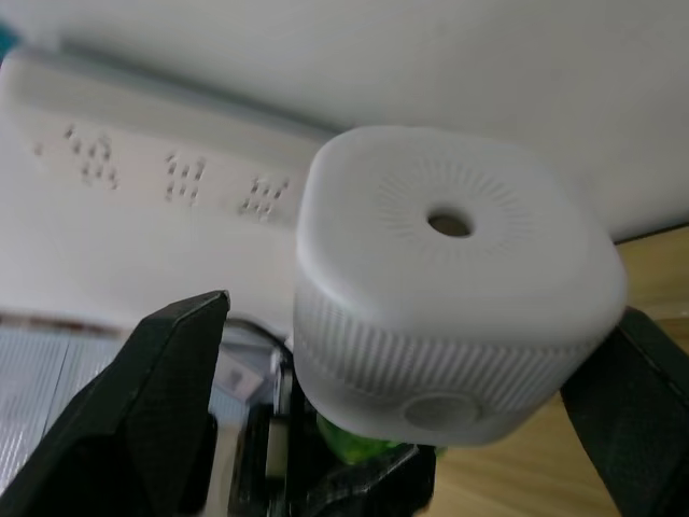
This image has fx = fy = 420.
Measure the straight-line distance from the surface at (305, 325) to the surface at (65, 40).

167 millimetres

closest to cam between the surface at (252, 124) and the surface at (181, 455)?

the surface at (181, 455)

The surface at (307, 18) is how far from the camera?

149 millimetres

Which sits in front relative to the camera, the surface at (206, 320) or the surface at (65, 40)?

the surface at (206, 320)

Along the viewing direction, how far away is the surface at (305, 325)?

77 millimetres

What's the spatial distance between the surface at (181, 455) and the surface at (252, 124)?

154 millimetres

